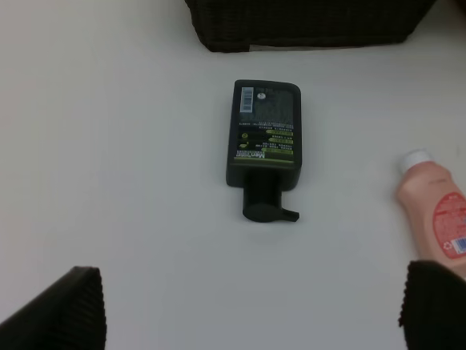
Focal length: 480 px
### From the wrist camera's view, if the gripper slides left, is it moving away from or toward the small pink bottle at column 452, row 237?
(1) away from (2) toward
(1)

### Would shifting the gripper to the left, as the camera sees it, shrink its sideways misalignment with the small pink bottle at column 452, row 237?
(1) no (2) yes
(1)

